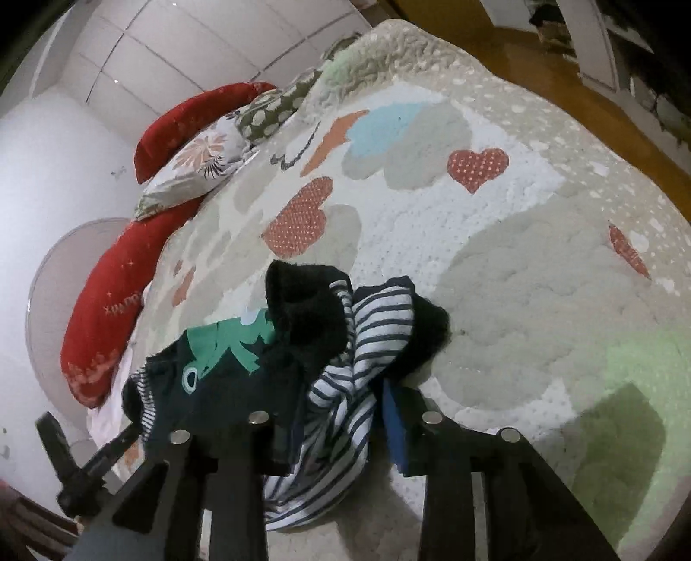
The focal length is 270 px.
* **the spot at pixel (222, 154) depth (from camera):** 601 millimetres
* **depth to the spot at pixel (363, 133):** 230 millimetres
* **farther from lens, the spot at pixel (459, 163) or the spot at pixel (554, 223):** the spot at pixel (459, 163)
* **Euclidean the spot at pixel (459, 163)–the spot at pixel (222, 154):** 678 millimetres
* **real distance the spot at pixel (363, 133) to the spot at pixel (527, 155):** 163 millimetres
